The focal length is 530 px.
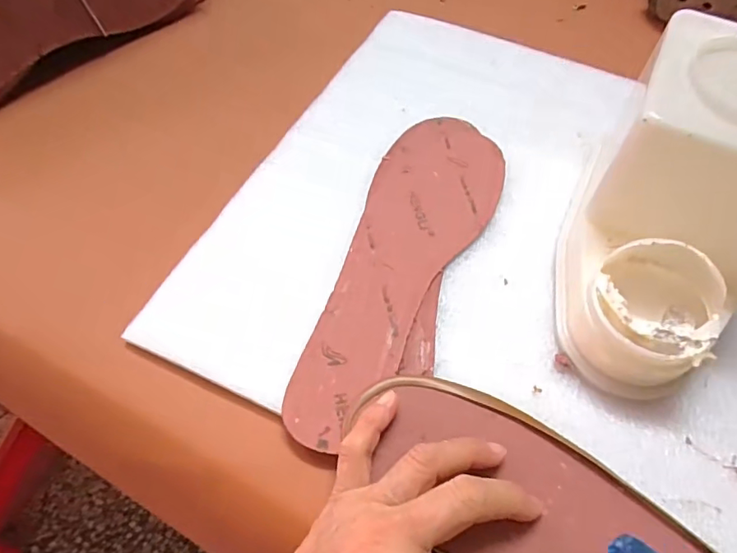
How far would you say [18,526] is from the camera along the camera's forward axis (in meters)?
0.995

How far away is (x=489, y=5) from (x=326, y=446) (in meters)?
0.453

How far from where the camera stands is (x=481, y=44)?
45.4cm

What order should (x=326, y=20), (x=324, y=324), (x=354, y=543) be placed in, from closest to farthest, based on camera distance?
(x=354, y=543), (x=324, y=324), (x=326, y=20)

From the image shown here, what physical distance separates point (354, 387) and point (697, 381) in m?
0.199

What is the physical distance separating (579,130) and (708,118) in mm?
152

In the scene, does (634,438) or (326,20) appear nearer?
(634,438)

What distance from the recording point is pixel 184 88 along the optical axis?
1.621 feet

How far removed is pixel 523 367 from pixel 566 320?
0.125 feet

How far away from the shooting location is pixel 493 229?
352 mm

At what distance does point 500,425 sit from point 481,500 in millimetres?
58

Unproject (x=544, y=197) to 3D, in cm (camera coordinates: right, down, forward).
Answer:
(12.4, -5.6, 36.9)

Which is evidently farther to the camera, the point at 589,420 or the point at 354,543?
the point at 589,420

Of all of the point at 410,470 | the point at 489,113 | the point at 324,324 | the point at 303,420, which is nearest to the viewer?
the point at 410,470

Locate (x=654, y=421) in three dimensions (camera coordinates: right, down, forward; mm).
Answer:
(158, 80, 286)

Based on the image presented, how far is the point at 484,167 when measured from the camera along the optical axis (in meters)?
0.379

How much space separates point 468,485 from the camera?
0.749 ft

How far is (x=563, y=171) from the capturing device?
382mm

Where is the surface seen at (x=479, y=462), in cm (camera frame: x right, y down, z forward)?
(5.4, 8.9, 25.3)

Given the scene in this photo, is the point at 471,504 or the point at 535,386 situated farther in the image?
the point at 535,386

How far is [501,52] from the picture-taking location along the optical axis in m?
0.449

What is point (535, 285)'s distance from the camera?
32.8cm
